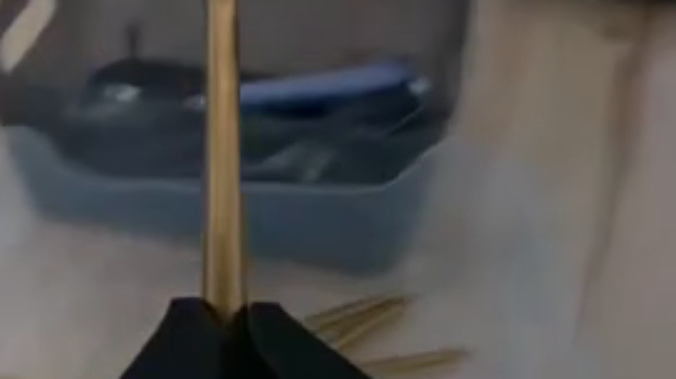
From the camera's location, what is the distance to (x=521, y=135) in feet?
1.34

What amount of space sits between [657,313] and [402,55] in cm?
16.0

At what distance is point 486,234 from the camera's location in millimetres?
361

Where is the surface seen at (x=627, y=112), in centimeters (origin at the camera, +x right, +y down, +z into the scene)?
(13.6, -3.7, 42.5)

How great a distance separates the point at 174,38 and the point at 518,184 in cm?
18.0

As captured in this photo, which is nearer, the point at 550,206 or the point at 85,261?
the point at 85,261

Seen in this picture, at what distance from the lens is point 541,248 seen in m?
0.36

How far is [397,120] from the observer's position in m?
0.38

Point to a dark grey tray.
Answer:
[323, 211]

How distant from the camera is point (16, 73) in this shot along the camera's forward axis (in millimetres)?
330

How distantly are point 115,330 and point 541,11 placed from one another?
30.9 centimetres

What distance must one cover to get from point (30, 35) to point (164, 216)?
4.45 inches

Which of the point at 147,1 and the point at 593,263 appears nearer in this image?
the point at 593,263

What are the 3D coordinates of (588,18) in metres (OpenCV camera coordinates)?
(0.134, -0.094, 0.484)

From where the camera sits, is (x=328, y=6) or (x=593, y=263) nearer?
(x=593, y=263)

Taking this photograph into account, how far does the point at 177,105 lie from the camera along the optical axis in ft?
1.30

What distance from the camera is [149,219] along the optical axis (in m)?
0.34

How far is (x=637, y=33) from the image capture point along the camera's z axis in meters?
0.47
